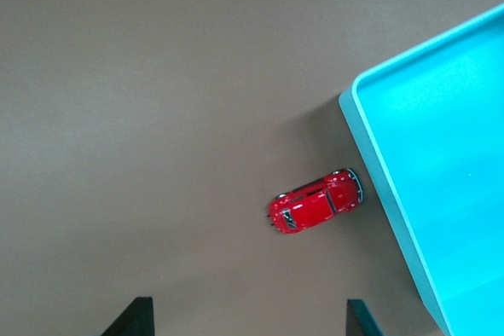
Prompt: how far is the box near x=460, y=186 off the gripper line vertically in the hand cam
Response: up: 0.032m

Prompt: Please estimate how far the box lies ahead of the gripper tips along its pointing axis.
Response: around 0.240m

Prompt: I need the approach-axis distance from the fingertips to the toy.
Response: around 0.203m

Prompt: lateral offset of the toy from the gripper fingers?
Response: right: 0.057m

